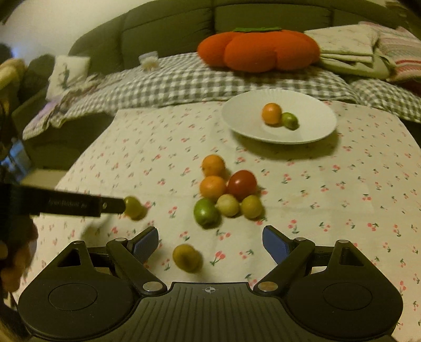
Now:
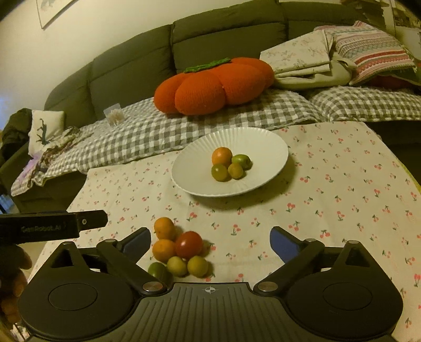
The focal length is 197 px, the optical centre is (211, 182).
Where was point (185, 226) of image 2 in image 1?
[233, 168]
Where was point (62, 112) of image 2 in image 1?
[88, 58]
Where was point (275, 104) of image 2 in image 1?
[319, 79]
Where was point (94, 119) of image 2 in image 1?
[121, 68]
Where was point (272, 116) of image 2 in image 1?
[317, 88]
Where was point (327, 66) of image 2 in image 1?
[369, 58]
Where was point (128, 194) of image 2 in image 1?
[165, 134]
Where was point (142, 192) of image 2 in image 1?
[181, 133]
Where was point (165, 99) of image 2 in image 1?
[214, 51]
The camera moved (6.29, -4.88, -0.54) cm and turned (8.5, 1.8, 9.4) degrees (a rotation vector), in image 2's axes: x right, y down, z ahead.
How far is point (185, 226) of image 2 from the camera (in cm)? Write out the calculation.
In image 1: (233, 168)
Lens distortion: small
Without the rotation = (233, 168) rotated by (-8.5, -1.8, -9.4) degrees = (227, 194)
Parallax in x = 227 - 185 = 42 px
Pixels from centre = 227 - 211 = 16 px
Depth = (focal length * move right - pixels from centre * move ahead) / parallax = (197 * 6.29 - 16 * (-0.54)) / 42 = (1239.13 - (-8.64)) / 42 = 1247.77 / 42 = 29.7 cm
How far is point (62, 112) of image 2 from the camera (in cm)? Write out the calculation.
In image 1: (88, 58)
Lens distortion: too large to triangulate
Depth: about 95.5 cm
